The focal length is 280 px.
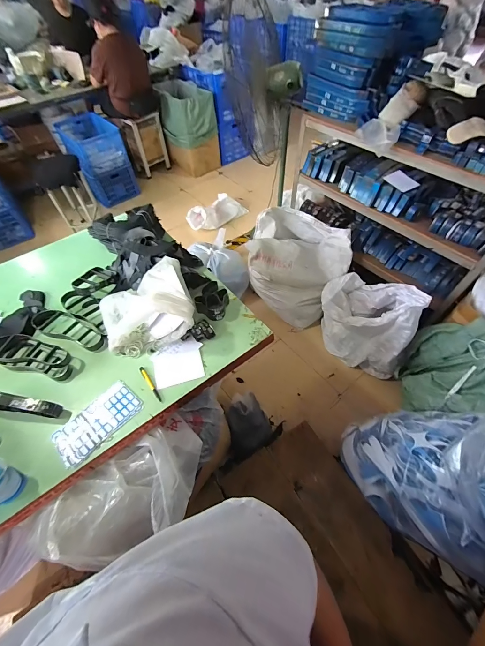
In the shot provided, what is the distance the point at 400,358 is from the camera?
1.479 meters

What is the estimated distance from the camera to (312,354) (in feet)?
5.757

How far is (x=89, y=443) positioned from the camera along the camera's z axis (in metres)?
0.758

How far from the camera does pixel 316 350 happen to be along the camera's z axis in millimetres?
1772

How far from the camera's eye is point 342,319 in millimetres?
1511

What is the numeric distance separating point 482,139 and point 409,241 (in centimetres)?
49.1

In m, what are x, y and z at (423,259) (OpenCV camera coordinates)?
(0.932, -0.327, 1.424)

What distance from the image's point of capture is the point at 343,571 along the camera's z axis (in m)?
1.022

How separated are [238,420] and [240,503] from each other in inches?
43.54

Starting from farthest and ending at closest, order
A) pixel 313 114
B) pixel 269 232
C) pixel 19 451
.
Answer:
pixel 269 232 → pixel 313 114 → pixel 19 451

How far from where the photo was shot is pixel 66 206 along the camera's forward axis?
2.299 metres

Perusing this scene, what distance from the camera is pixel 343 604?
3.215 ft

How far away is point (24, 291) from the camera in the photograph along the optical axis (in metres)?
1.101

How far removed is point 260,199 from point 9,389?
2457 mm

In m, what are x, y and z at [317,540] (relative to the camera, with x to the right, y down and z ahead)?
(0.299, 0.865, 1.101)

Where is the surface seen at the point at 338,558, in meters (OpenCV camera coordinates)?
(0.365, 0.893, 1.049)

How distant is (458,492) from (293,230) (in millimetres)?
1460

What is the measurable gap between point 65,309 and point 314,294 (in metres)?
1.236

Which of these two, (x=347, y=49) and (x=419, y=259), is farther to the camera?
(x=419, y=259)

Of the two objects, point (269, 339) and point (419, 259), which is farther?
point (419, 259)

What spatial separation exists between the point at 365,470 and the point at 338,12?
189.4 centimetres

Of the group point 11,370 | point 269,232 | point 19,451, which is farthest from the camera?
point 269,232
